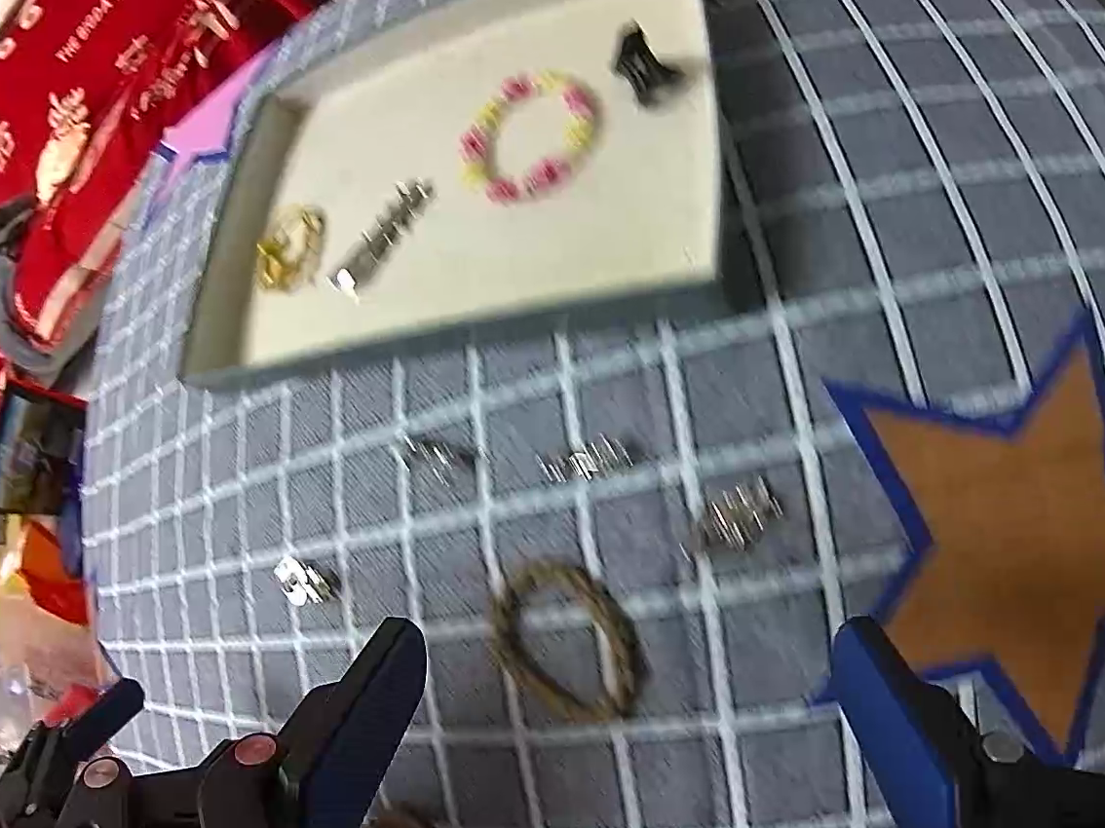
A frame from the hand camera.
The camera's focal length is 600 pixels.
**Compared with the right side of the image, does the left side show less or more of the silver clip located at column 737, row 517?
[A] less [B] more**
A

**If the arm reached for the image centre instead of the grey checked cloth located at column 953, row 161, which way would it need to shift to reach the grey checked cloth located at column 953, row 161, right or left?
[A] right [B] left**
A

